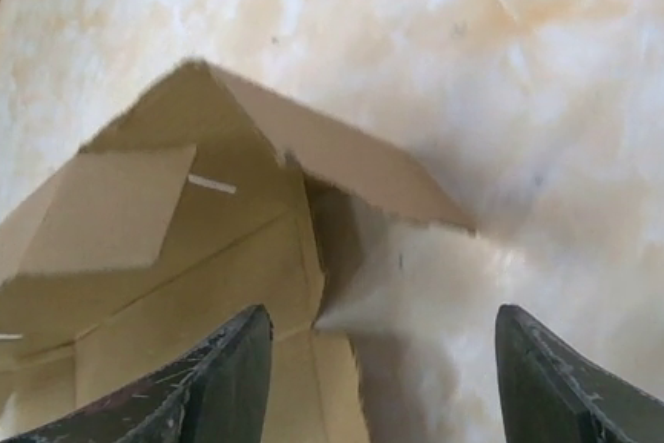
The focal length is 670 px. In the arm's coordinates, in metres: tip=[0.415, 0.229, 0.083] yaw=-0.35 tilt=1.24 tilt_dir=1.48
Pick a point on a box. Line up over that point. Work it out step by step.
Box: at (158, 239)
Where the gripper would land: (516, 347)
Error right in the picture ≈ -0.060 m
Error up in the picture ≈ 0.024 m
Picture right, in the arm's axes = (cos(yaw), sin(yaw)) = (cos(-0.35), sin(-0.35)) = (0.939, -0.343)
Picture up, in the arm's axes = (-sin(yaw), cos(yaw)) = (0.343, 0.939)
Move = error right * picture right + error up * picture up = -0.060 * (0.939, -0.343) + 0.024 * (0.343, 0.939) = (-0.048, 0.043) m
Target = tip + move = (0.415, 0.229) + (-0.048, 0.043) = (0.367, 0.272) m
Distance to move = sqrt((-0.048)^2 + 0.043^2) = 0.064 m
Lined up before moving (within 0.02 m)? 0.064 >= 0.02, so no
